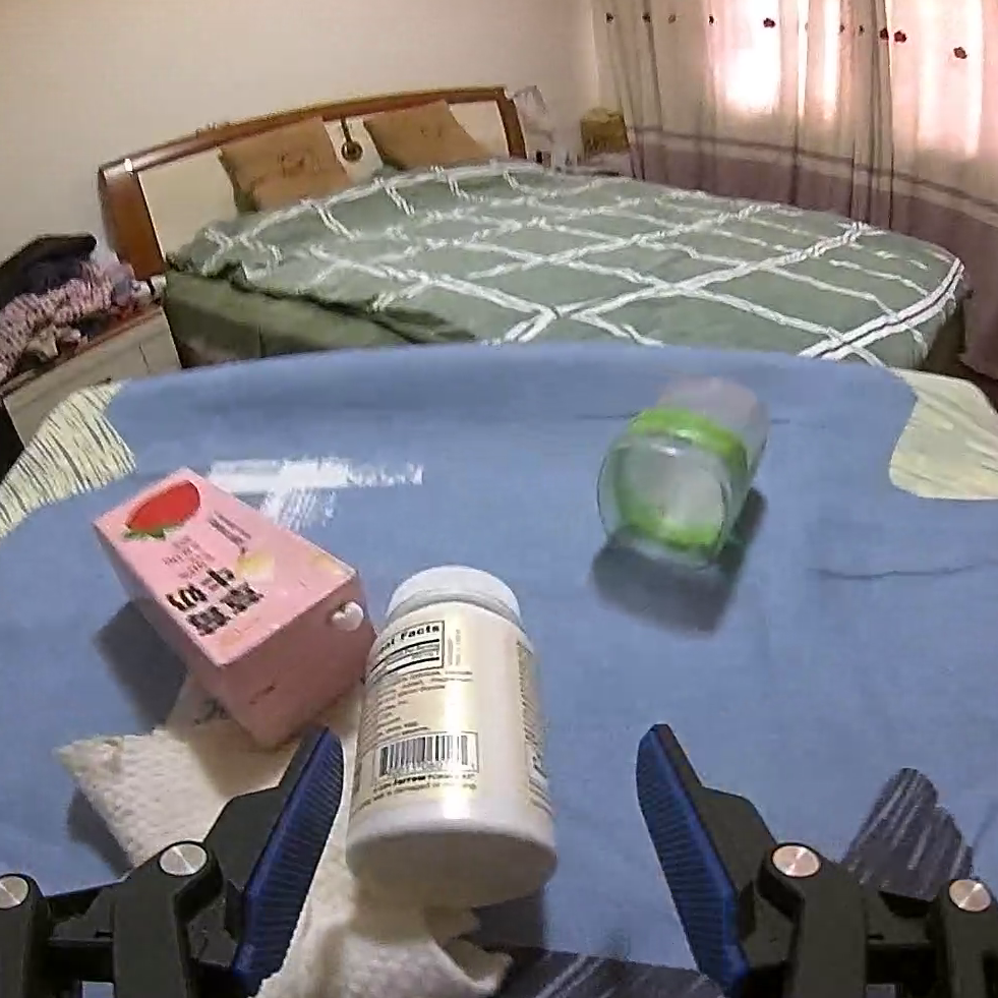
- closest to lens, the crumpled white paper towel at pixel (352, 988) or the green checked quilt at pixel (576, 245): crumpled white paper towel
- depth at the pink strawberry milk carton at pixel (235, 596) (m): 0.17
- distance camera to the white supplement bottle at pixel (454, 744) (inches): 5
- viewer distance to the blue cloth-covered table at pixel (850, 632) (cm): 19
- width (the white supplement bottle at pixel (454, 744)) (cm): 4
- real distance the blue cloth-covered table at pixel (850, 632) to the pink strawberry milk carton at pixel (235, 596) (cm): 20
